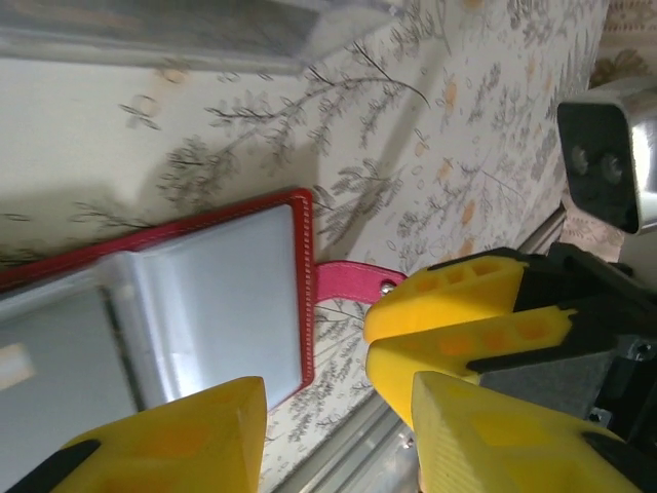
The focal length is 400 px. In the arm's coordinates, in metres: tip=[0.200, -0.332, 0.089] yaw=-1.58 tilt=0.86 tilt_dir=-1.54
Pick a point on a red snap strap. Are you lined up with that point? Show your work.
Red snap strap: pixel (352, 279)
Where the gripper would land if lowered vertically: (188, 300)
Gap right in the image ≈ 0.081 m
Gap up in the image ≈ -0.025 m (measured in the arm's xy plane; from this camera angle, the point appears above the landing spot)
Image right, in the arm's axes = (cos(yaw), sin(yaw)) = (cos(-1.58), sin(-1.58)) = (-0.009, -1.000)
Image up, in the arm's axes = (-sin(yaw), cos(yaw)) = (1.000, -0.009)
Move = gap right × image right + gap up × image up = 0.081 × (-0.009, -1.000) + (-0.025) × (1.000, -0.009) = (-0.026, -0.081) m
Target = tip + move = (0.200, -0.332) + (-0.026, -0.081) = (0.174, -0.413) m
Length of the move = √((-0.026)² + (-0.081)²) = 0.085 m
Lined up (within 0.02 m)? 0.085 ≥ 0.02, so no
